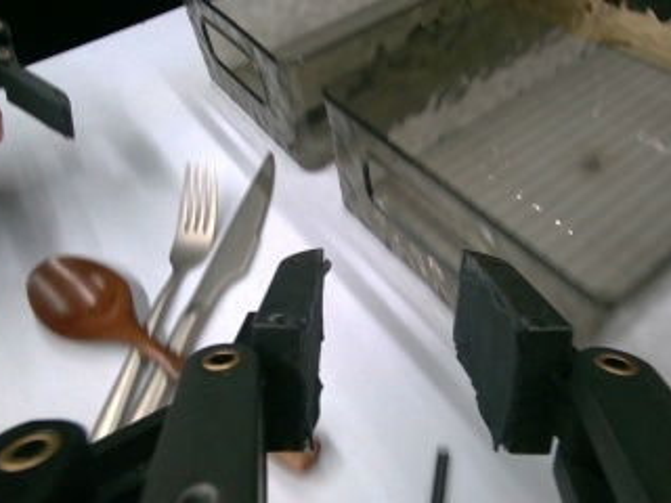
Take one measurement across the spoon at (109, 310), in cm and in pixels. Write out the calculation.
Actual span ≈ 3.1 cm
Edge pixels: (99, 339), (121, 280)
Span in pixels = √((121 - 99)² + (339 - 280)²) = 63 px
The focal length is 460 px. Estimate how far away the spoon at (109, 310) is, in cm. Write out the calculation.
Depth = focal length × actual span / span in pixels = 460 × 3.1 / 63 = 22.6 cm
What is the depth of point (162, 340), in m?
0.223
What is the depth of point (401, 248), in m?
0.227
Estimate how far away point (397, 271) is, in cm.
23.4
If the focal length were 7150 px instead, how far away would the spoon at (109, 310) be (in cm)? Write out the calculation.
Depth = focal length × actual span / span in pixels = 7150 × 3.1 / 63 = 351.8 cm
